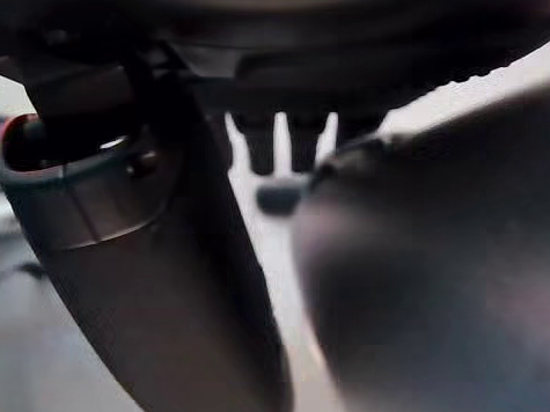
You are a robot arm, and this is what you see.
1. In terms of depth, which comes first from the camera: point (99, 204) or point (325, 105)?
Point (99, 204)
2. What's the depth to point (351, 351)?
8.6 centimetres
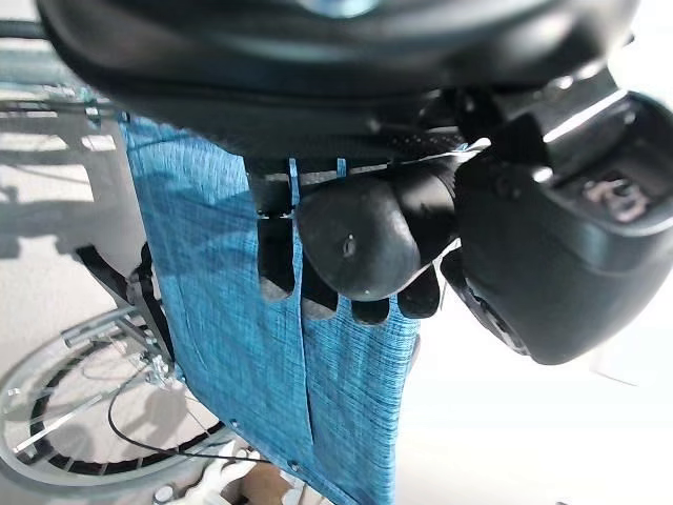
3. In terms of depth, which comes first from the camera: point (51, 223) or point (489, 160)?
Point (489, 160)
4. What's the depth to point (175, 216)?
38.6 centimetres
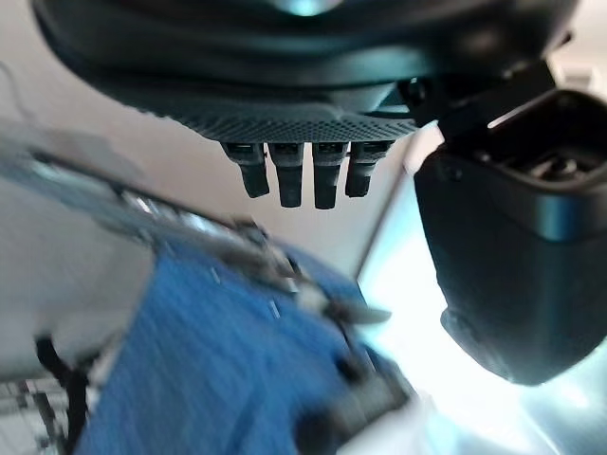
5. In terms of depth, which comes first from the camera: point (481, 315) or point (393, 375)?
Point (481, 315)
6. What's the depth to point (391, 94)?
5.7 centimetres
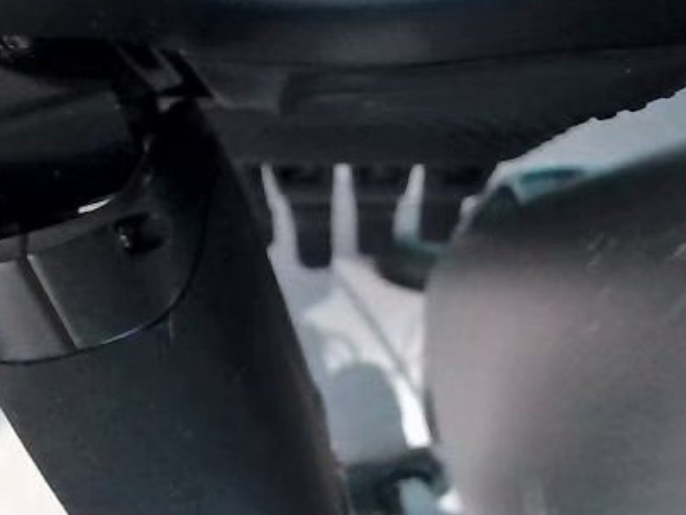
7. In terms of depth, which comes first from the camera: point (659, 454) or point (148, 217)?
Point (148, 217)
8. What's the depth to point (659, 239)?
9.7 centimetres
